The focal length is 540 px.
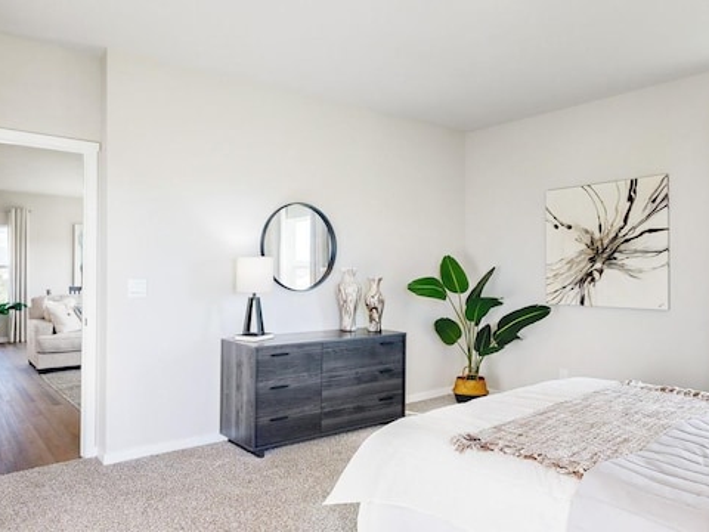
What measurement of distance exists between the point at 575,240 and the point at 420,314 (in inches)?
57.9

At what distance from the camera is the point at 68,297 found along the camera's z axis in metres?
7.50

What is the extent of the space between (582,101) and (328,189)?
218 cm

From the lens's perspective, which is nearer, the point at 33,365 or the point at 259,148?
the point at 259,148

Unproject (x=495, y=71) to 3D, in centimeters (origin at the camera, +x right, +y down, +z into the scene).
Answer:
(98, -135, 380)

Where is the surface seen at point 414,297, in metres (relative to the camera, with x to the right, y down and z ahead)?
(0.55, 0.29, 5.00)

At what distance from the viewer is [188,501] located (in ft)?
8.94

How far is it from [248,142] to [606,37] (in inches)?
94.3

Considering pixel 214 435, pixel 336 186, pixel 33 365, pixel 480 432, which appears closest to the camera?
pixel 480 432

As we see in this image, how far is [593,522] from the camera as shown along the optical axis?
4.87 ft

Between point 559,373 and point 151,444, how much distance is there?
335 cm

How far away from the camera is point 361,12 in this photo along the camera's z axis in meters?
2.90

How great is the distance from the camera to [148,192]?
135 inches

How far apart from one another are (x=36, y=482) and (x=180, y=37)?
2695 mm

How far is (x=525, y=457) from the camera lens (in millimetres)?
1759

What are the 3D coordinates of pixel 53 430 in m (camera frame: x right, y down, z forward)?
(-2.23, 1.22, 3.85)

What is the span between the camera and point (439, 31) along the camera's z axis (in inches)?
124

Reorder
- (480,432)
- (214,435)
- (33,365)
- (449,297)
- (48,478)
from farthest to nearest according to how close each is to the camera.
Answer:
1. (33,365)
2. (449,297)
3. (214,435)
4. (48,478)
5. (480,432)

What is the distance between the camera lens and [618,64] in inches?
145

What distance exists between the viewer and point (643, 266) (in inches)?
164

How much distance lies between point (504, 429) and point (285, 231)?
251cm

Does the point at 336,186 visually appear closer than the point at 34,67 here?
No

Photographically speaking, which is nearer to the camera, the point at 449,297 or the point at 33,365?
the point at 449,297
